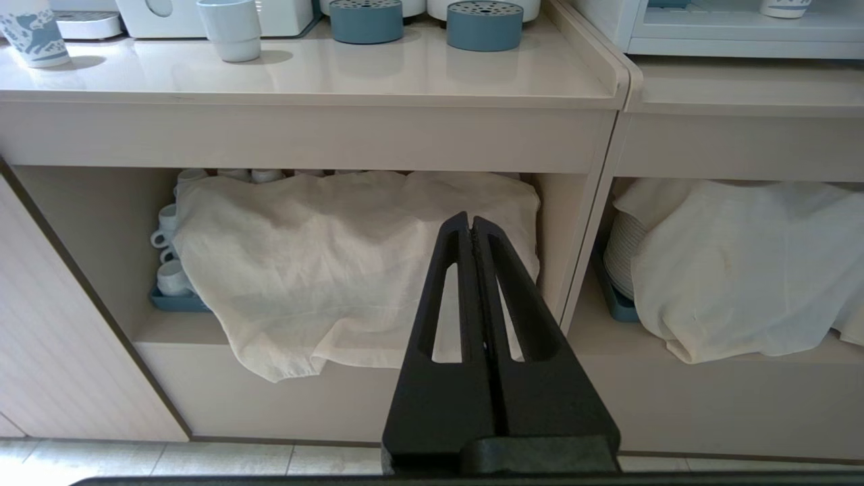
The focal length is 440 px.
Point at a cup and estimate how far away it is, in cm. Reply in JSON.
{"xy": [232, 24], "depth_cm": 59.6}
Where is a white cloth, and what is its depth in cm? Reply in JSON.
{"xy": [304, 248], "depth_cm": 82.9}
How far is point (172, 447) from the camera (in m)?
1.10
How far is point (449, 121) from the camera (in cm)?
54.8
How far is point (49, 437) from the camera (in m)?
1.10
